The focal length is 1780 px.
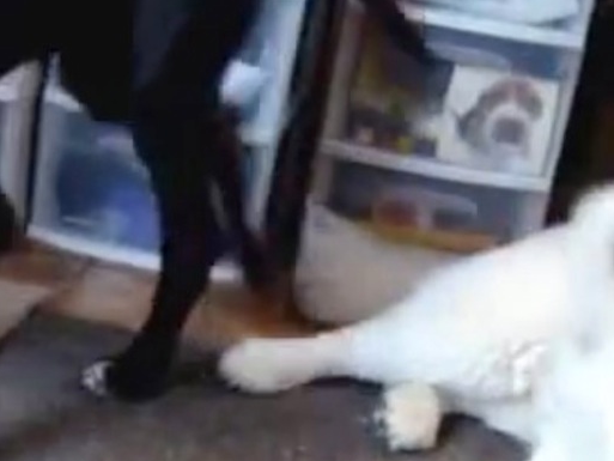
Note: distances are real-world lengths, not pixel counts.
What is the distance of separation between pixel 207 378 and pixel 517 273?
1.28 feet

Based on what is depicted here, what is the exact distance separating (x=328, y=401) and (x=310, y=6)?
1.99 feet

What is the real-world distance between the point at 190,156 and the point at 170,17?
20 centimetres

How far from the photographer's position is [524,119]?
2518 mm

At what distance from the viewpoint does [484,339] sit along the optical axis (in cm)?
202

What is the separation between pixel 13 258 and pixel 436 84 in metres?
0.64

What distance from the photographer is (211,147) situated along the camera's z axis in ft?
6.59

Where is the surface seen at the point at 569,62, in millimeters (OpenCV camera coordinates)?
(367, -235, 2495)

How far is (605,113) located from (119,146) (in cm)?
94

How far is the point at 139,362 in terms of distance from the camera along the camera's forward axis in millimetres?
2031

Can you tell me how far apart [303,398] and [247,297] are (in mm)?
396

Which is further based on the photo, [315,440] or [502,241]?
[502,241]

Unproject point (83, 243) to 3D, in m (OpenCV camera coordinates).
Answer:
(-0.32, 0.02, 2.55)

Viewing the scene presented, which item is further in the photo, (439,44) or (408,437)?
(439,44)

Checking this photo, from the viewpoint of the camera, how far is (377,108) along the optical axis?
257 centimetres

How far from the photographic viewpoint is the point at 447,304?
2077mm

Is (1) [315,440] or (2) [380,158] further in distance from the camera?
(2) [380,158]

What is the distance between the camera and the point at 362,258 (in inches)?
92.1

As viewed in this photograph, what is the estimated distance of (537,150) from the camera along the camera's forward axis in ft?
8.27

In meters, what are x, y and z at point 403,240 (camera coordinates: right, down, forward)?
(0.14, 0.01, 2.49)

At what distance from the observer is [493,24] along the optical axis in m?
2.46
